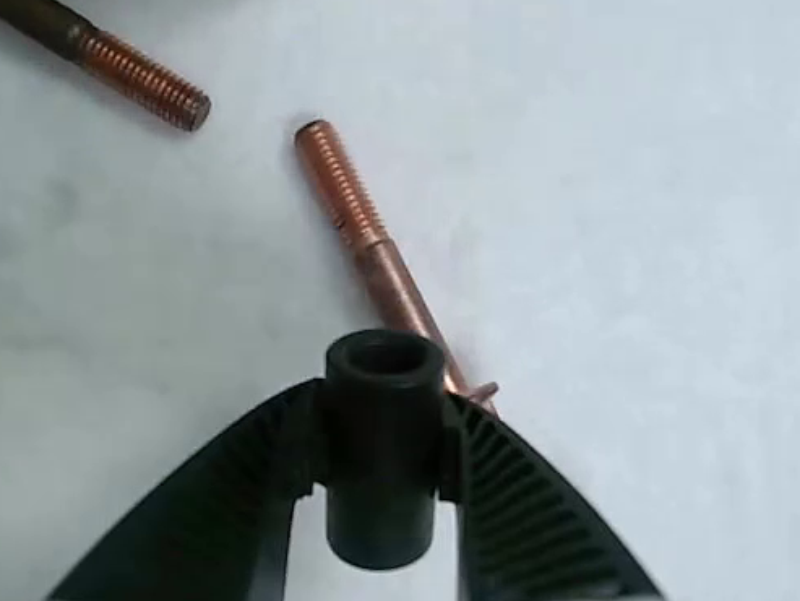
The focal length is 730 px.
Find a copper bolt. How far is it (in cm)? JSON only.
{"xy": [359, 223], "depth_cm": 15.4}
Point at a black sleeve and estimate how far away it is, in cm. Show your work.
Pixel: (382, 523)
Edge pixels: (384, 330), (384, 570)
Span in pixels = 570 − 330 = 240 px
Real span ≈ 4.2 cm
Distance = focal length × real span / span in pixels = 730 × 4.2 / 240 = 12.8 cm
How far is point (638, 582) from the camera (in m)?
0.09
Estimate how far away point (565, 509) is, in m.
0.10
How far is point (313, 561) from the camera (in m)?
0.16
